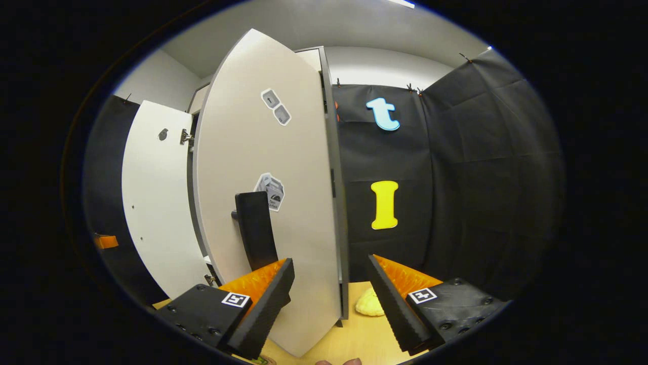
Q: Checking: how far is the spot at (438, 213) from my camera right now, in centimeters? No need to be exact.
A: 84 cm
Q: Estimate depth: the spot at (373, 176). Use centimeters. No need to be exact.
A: 90 cm
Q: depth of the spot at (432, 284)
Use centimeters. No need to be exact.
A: 7 cm
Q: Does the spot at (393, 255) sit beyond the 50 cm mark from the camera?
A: Yes
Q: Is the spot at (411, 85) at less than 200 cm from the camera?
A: Yes
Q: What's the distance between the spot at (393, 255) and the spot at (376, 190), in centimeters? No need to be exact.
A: 52 cm
